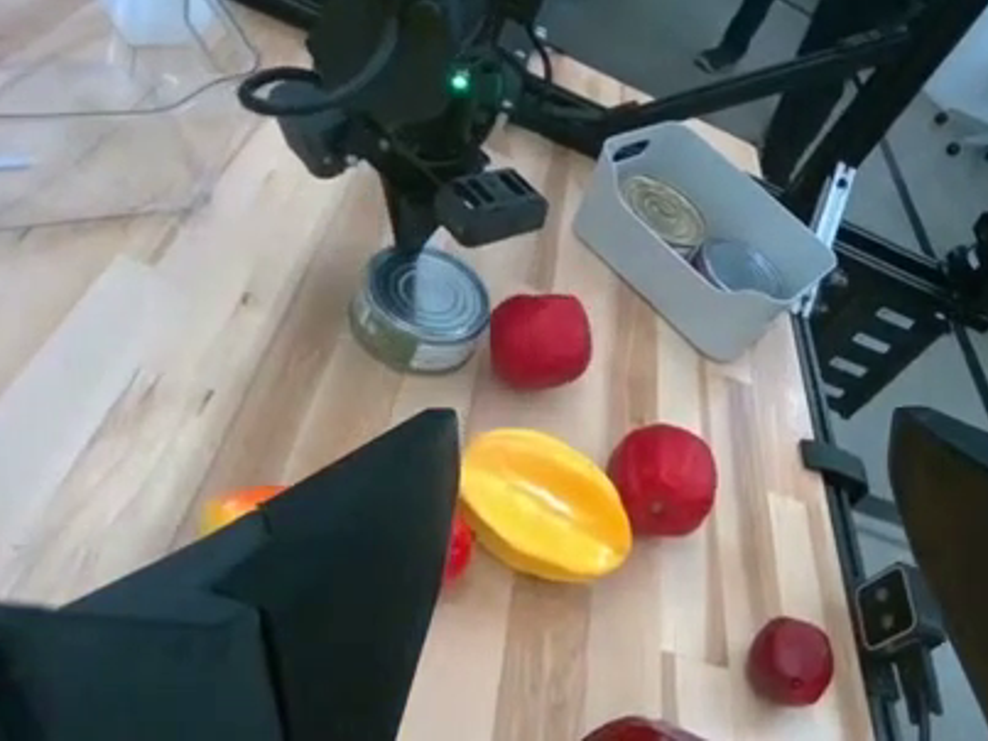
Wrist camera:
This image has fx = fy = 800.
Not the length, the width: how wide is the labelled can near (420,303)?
About 8.4 cm
